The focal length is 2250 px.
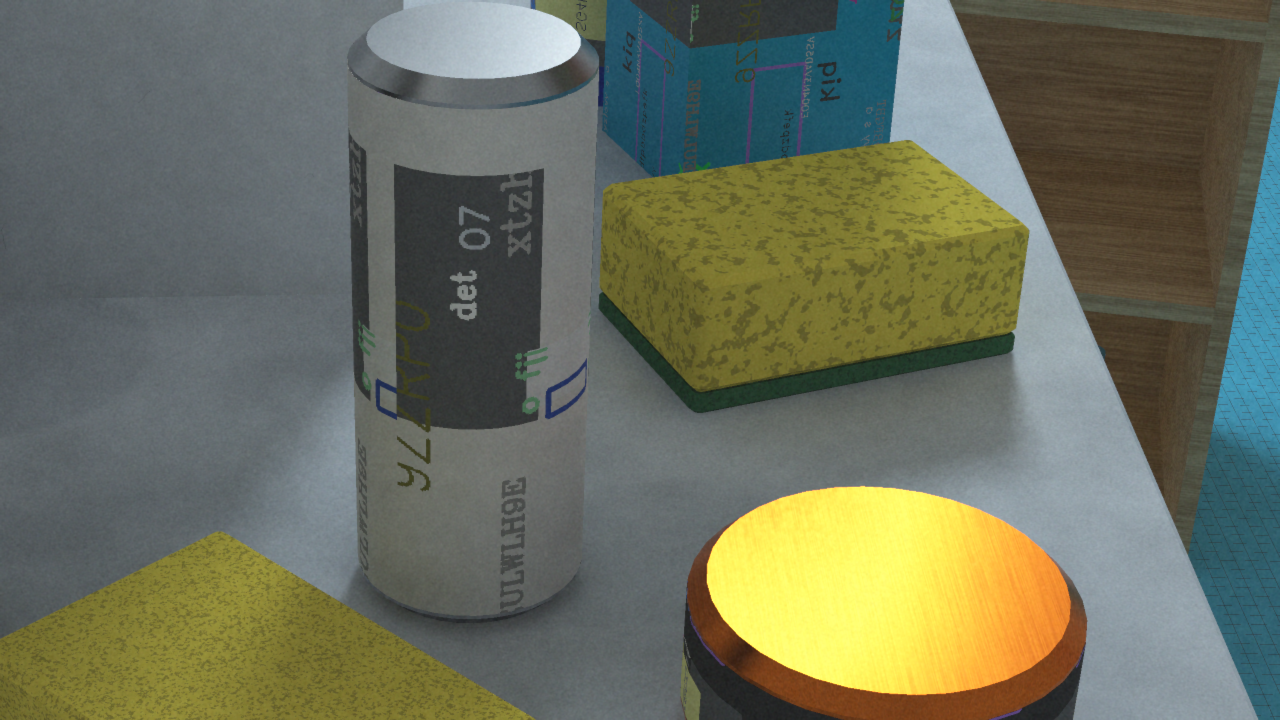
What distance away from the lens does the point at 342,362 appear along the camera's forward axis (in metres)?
0.62

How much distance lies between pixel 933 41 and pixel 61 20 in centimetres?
37.2

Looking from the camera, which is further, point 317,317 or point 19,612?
point 317,317

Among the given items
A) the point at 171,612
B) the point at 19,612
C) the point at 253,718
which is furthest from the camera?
the point at 19,612

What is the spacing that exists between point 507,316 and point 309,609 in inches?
2.92

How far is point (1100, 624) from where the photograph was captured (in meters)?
0.53

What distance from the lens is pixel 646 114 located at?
2.409 ft

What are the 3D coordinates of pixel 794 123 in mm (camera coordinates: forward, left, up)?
(725, -50, 76)

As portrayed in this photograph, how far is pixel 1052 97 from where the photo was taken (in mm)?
2193

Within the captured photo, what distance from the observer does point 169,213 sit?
63.9 cm

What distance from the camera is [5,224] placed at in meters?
0.64

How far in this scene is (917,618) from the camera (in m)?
0.47

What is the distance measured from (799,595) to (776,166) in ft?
0.69

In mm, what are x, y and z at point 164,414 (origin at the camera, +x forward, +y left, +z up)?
(593, 126, -14)

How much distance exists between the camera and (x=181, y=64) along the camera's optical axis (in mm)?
618

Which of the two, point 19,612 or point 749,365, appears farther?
point 749,365

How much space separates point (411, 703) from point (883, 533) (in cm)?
11.4

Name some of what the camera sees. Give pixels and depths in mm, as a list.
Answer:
- can (471, 304): 473 mm
